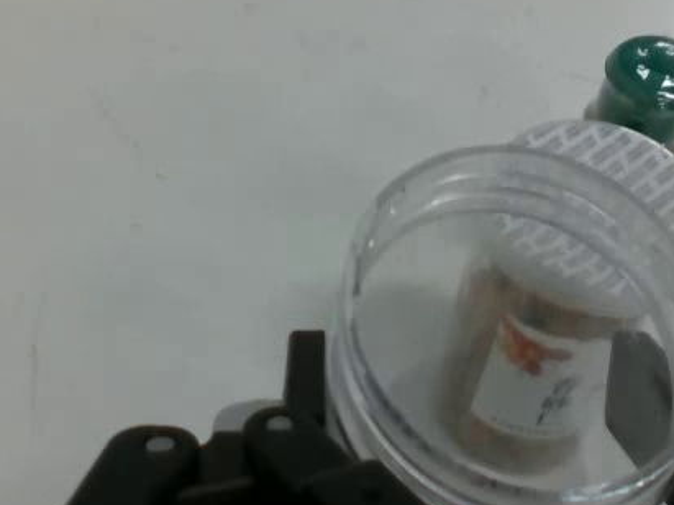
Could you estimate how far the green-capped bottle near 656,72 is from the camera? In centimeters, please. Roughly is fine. Approximately 34 centimeters
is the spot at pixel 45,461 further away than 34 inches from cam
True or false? False
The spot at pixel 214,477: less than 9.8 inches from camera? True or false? True
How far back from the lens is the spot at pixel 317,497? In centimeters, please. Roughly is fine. Approximately 12 centimeters
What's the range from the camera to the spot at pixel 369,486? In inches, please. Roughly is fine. Approximately 5 inches
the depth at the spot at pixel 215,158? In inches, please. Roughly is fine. Approximately 18 inches
